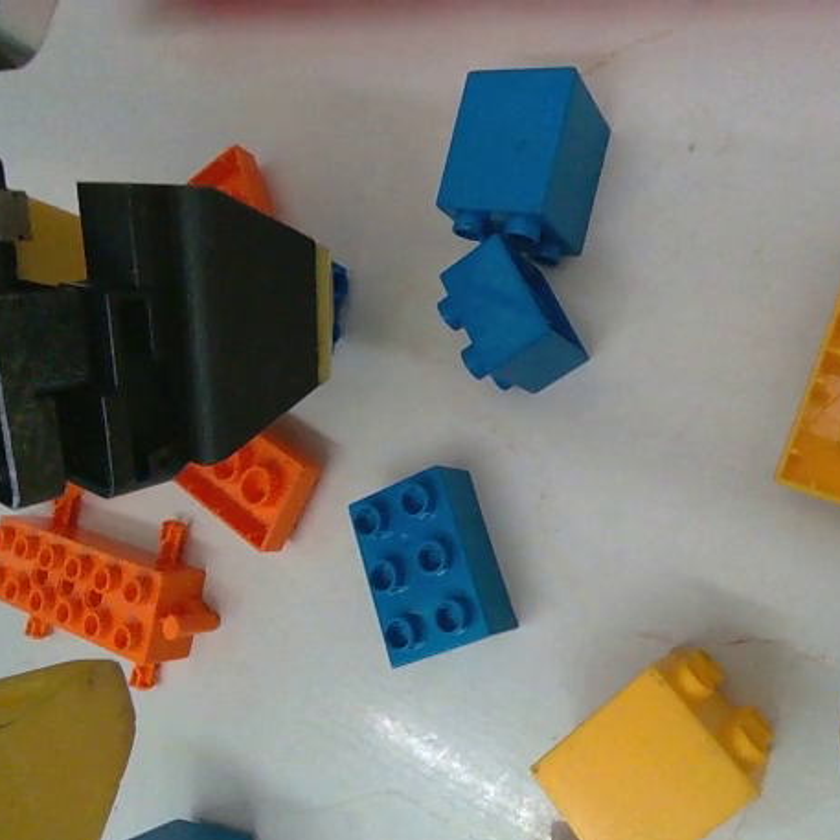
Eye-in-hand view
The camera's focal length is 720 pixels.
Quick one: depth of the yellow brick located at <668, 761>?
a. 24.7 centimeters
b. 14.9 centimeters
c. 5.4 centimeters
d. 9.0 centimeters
b. 14.9 centimeters
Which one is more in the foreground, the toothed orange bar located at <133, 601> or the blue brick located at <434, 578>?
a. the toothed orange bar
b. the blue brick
b. the blue brick
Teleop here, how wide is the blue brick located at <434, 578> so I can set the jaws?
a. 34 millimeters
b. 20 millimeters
a. 34 millimeters
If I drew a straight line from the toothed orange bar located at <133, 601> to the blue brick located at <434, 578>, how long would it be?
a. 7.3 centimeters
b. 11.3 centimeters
b. 11.3 centimeters
